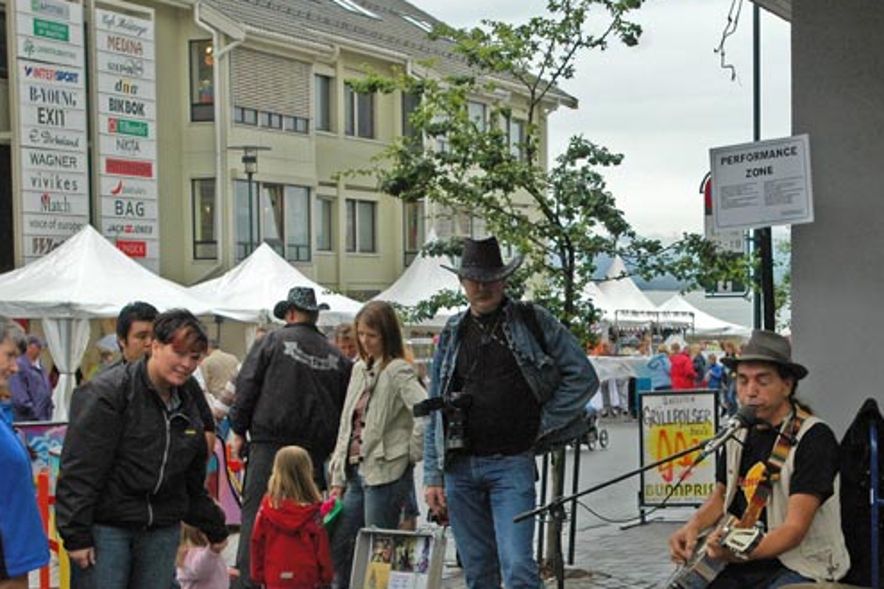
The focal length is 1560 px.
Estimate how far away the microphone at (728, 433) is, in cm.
616.2
